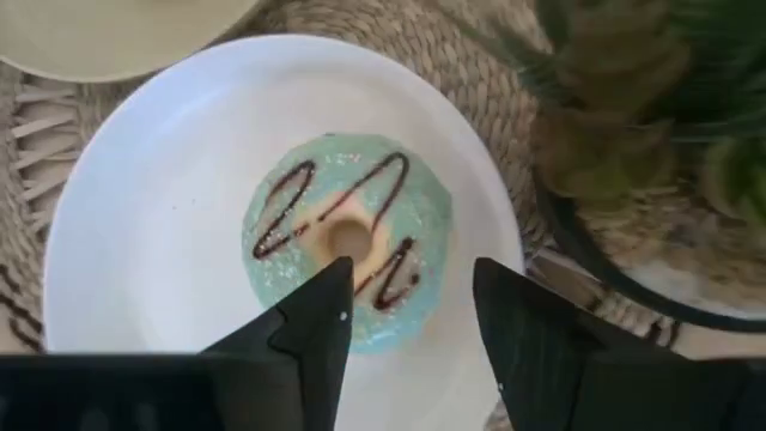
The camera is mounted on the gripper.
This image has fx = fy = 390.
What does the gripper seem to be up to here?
It seems to be reaching for the donut on the plate.
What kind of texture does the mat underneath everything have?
A woven, braided texture
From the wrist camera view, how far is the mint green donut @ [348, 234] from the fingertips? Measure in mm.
45
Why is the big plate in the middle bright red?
It isn't red; it's white.
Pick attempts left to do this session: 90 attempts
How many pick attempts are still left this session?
There are 90 attempts left this session.
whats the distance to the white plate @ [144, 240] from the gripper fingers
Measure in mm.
144
